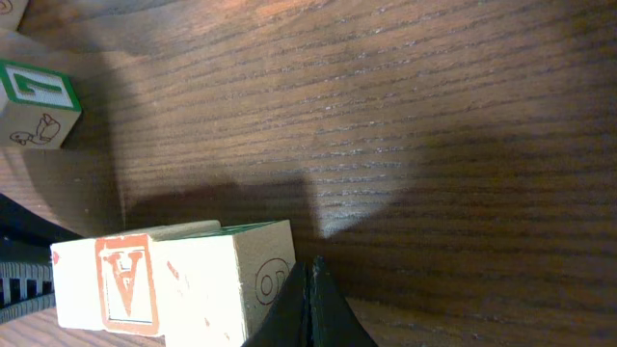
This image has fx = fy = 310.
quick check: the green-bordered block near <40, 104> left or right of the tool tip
Left.
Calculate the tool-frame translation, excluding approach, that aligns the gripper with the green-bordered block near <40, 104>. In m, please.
Left by 0.126 m, up by 0.039 m.
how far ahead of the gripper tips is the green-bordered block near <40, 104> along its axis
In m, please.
0.074 m.
